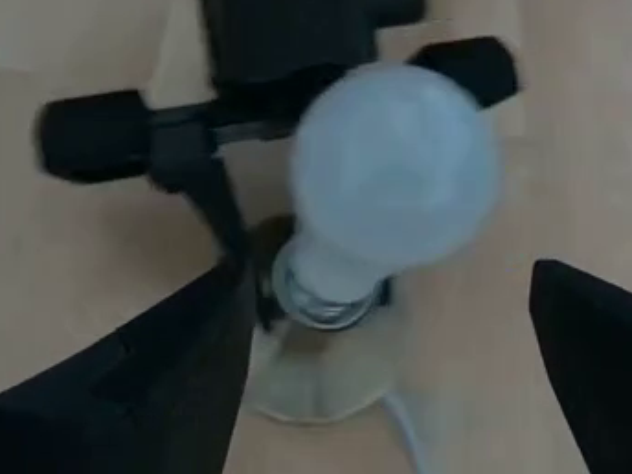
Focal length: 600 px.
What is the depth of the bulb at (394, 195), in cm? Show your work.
Real size ≈ 6.0 cm
Edges: (392, 274), (399, 67)
Size in pixels = √((399 - 392)² + (274 - 67)²) = 207 px
Depth = focal length · real size / size in pixels = 600 · 6.0 / 207 = 17.4 cm
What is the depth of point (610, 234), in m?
0.335
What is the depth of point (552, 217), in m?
0.335
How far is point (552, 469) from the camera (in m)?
0.281
